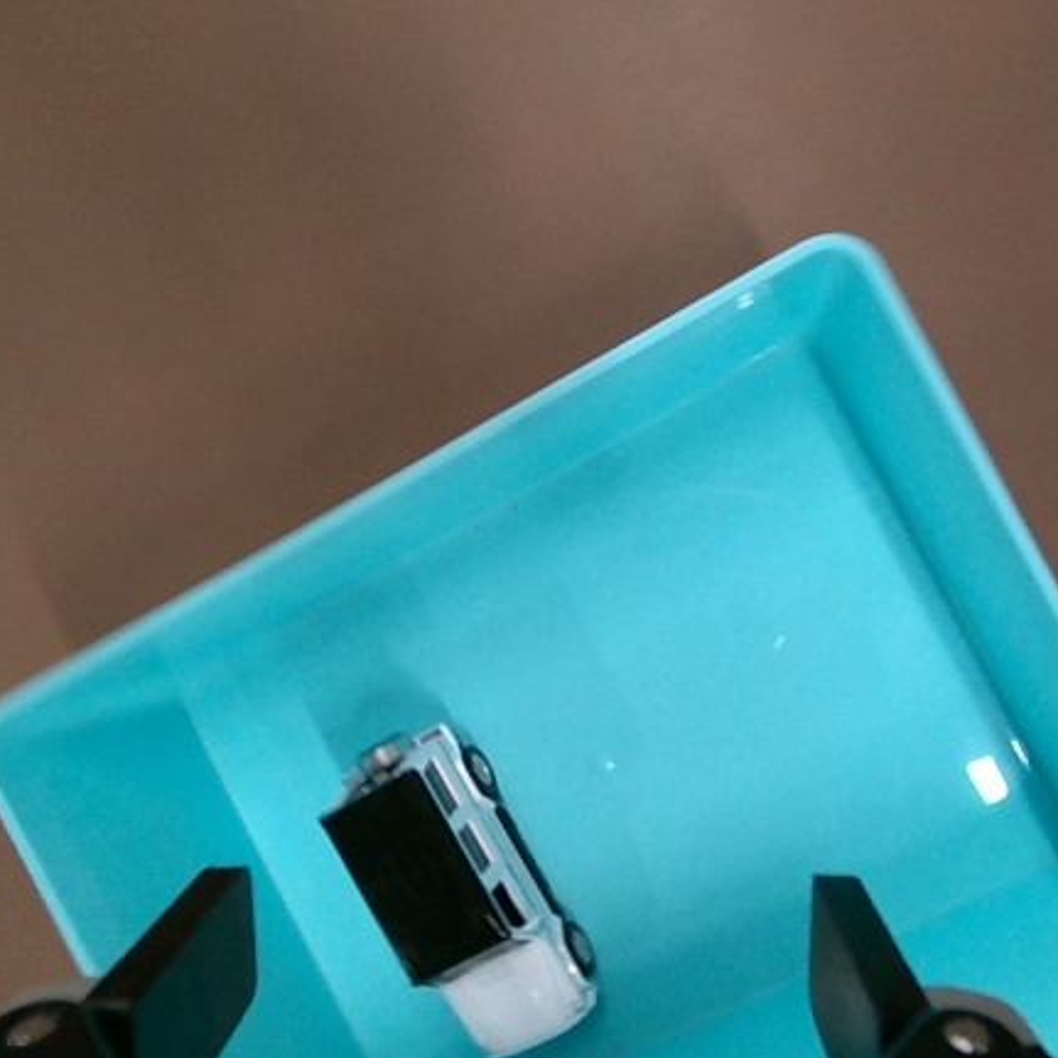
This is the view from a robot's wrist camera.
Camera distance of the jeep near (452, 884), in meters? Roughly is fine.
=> Its depth is about 0.31 meters.
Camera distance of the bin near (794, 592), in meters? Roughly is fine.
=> Its depth is about 0.33 meters.
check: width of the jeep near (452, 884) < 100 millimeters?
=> Yes.
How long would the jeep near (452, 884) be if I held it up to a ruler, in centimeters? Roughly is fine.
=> Approximately 11 centimeters.
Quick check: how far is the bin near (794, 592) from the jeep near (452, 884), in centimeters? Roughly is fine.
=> Close to 15 centimeters.
